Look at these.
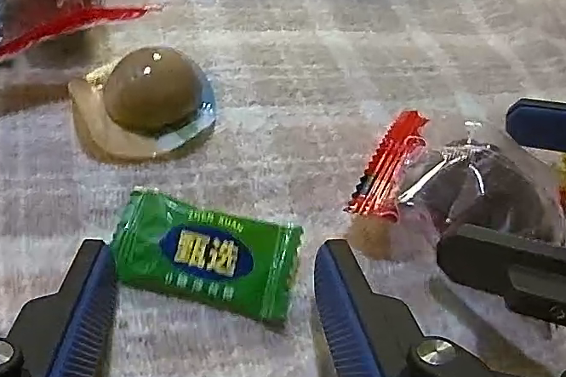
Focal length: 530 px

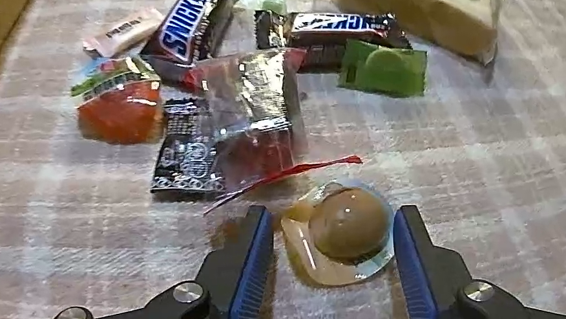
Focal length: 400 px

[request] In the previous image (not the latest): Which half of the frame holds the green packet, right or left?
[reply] Left.
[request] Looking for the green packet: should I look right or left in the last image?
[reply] Right.
